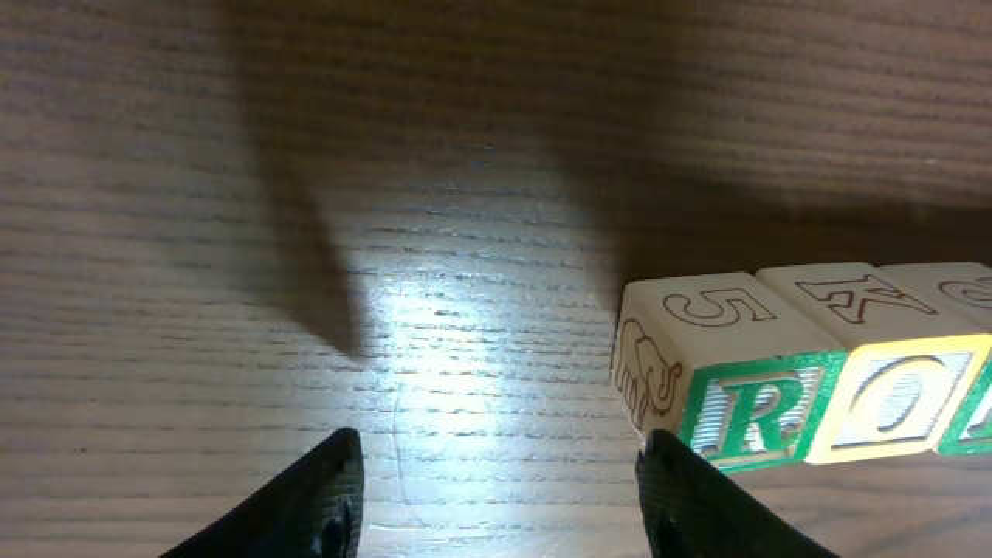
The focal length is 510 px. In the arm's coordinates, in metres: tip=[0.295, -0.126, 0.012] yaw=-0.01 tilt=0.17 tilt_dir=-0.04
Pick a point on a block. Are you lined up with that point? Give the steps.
Block: pixel (729, 365)
Spot straight below the gripper: (479, 381)
Error right in the image ≈ 0.038 m
Error up in the image ≈ 0.023 m
Image right, in the arm's axes = (cos(yaw), sin(yaw)) = (cos(-0.01), sin(-0.01)) = (1.000, -0.010)
Image up, in the arm's axes = (-sin(yaw), cos(yaw)) = (0.010, 1.000)
Move = error right × image right + error up × image up = 0.038 × (1.000, -0.010) + 0.023 × (0.010, 1.000) = (0.038, 0.023) m
Target = tip + move = (0.295, -0.126) + (0.038, 0.023) = (0.333, -0.103) m
Distance to move = √(0.038² + 0.023²) = 0.044 m
Lined up (within 0.02 m)? 0.044 ≥ 0.02, so no
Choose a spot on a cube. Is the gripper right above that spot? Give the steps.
Cube: pixel (955, 284)
Spot straight below the gripper: (479, 381)
Error right in the image ≈ 0.102 m
Error up in the image ≈ 0.025 m
Image right, in the arm's axes = (cos(yaw), sin(yaw)) = (cos(-0.01), sin(-0.01)) = (1.000, -0.010)
Image up, in the arm's axes = (-sin(yaw), cos(yaw)) = (0.010, 1.000)
Move = error right × image right + error up × image up = 0.102 × (1.000, -0.010) + 0.025 × (0.010, 1.000) = (0.102, 0.024) m
Target = tip + move = (0.295, -0.126) + (0.102, 0.024) = (0.397, -0.102) m
Distance to move = √(0.102² + 0.024²) = 0.105 m
Lined up (within 0.02 m)? 0.105 ≥ 0.02, so no
